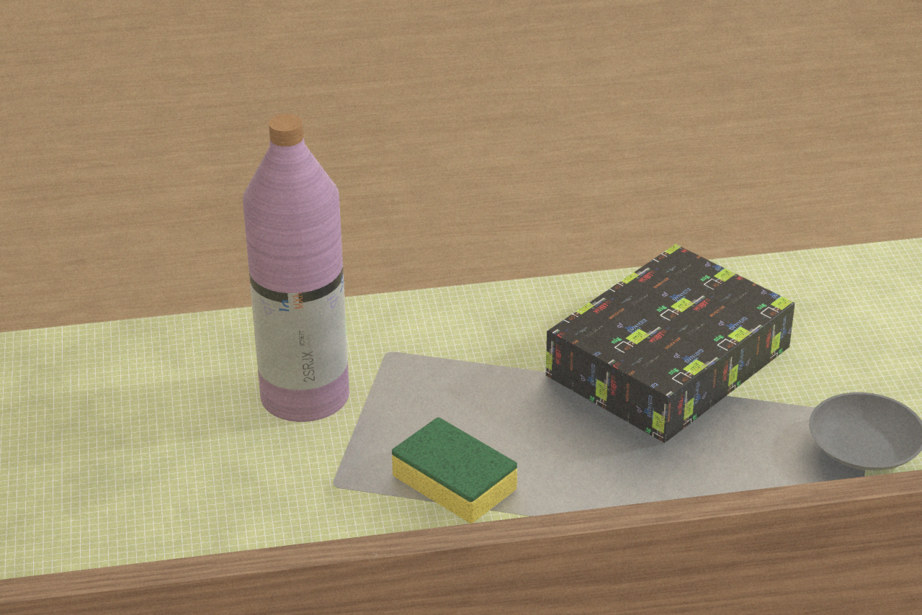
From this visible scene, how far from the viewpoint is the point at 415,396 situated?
1.87 metres

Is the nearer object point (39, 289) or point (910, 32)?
point (39, 289)

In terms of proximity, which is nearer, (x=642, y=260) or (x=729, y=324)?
(x=729, y=324)

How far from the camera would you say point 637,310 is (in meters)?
1.89

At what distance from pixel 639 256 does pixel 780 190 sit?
0.36 meters

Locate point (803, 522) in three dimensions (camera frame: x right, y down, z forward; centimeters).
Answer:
(21.0, 13.2, 116.6)

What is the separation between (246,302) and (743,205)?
3.170ft

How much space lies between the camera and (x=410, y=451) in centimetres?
175.3

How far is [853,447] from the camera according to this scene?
179.8cm

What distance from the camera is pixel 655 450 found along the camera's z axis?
1803 mm

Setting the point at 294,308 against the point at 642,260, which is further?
the point at 642,260

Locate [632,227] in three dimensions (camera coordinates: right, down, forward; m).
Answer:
(0.322, -0.149, 3.560)

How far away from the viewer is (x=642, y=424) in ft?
5.97

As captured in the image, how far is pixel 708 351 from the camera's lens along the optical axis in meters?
1.83

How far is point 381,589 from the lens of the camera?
114.0 centimetres

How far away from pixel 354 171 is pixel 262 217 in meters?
2.03

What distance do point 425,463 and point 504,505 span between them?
0.08m
